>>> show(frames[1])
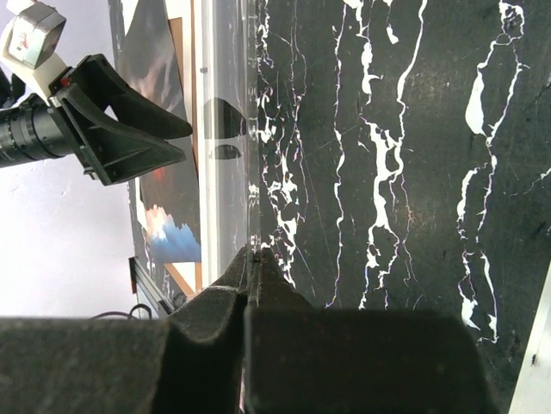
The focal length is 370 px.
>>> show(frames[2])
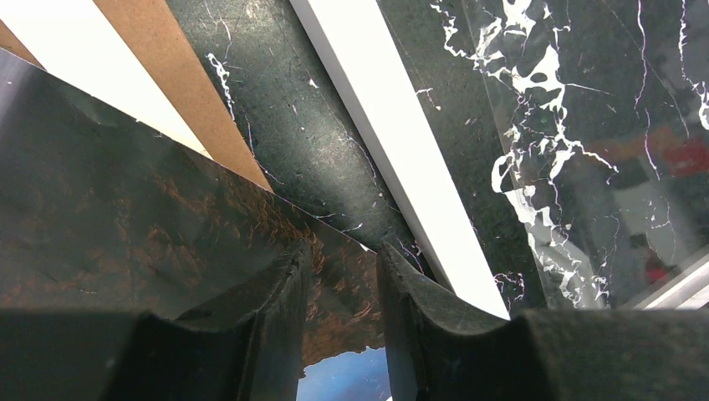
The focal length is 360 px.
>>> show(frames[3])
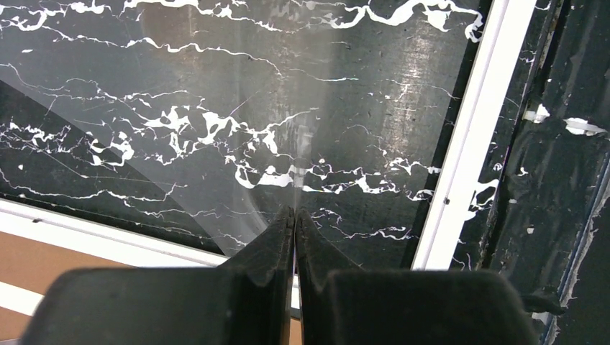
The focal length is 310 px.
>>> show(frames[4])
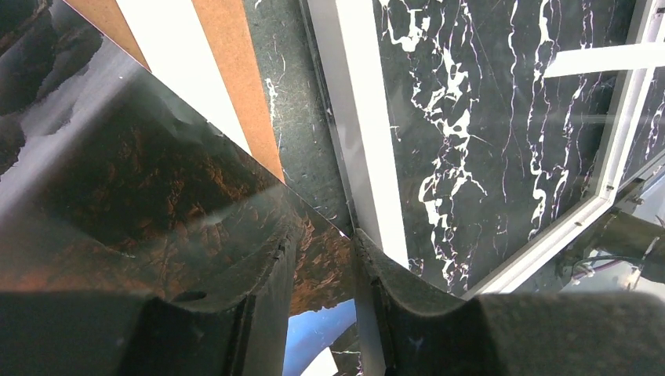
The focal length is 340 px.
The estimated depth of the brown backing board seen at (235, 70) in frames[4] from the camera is 15.1 centimeters.
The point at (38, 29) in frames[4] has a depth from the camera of 11.3 centimeters.
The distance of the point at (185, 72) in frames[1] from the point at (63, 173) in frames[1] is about 46.7 centimeters.
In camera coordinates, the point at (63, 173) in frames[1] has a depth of 76.0 centimeters.
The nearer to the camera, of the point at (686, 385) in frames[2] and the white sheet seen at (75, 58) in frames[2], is the point at (686, 385) in frames[2].
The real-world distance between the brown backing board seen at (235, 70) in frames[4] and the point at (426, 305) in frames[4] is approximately 12.9 centimeters.
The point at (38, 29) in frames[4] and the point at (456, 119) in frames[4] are 23.1 centimeters apart.
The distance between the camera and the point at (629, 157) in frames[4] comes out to 45.6 centimeters.
